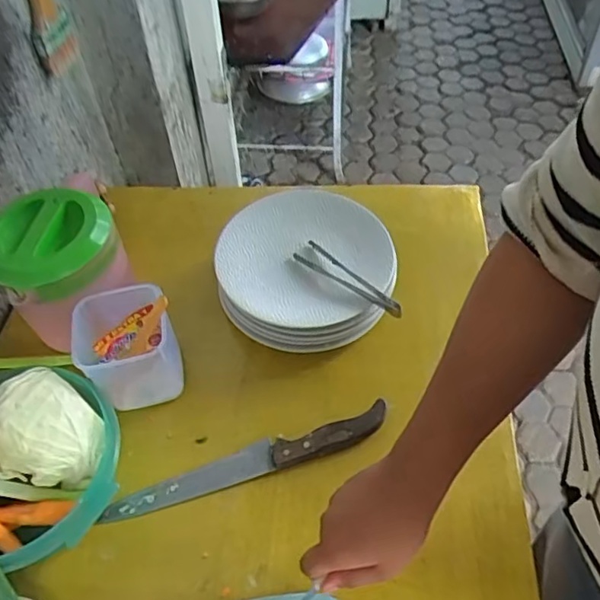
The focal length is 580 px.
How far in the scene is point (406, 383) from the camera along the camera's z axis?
631 mm

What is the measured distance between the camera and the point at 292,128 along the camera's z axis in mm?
2083

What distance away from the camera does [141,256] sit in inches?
29.96

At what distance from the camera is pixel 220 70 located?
1.146 meters

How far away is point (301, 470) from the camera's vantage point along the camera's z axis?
1.874 ft

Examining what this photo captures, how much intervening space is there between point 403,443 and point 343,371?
196 mm

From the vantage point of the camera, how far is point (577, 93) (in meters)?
2.268

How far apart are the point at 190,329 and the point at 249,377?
0.098 m

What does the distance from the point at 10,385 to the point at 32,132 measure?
0.428 m

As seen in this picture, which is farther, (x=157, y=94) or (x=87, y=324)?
(x=157, y=94)

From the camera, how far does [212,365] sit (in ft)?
2.174

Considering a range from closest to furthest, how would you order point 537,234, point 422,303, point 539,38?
1. point 537,234
2. point 422,303
3. point 539,38

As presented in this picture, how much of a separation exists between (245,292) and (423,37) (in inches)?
88.98

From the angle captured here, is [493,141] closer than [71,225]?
No

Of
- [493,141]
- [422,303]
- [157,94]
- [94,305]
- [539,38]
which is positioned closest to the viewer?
[94,305]

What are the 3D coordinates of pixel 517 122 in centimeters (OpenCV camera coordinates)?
(79.8, -65.0, 214.4)

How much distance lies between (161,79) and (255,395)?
63.6 cm

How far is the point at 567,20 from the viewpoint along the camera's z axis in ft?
7.847

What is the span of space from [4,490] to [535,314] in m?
0.469

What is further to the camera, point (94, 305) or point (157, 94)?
point (157, 94)

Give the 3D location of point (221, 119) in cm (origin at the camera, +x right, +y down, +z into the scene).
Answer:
(-17.0, -38.9, 126.2)

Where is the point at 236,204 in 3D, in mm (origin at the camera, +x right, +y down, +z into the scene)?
(-90, -135, 823)

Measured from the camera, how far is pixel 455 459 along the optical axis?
1.442 feet
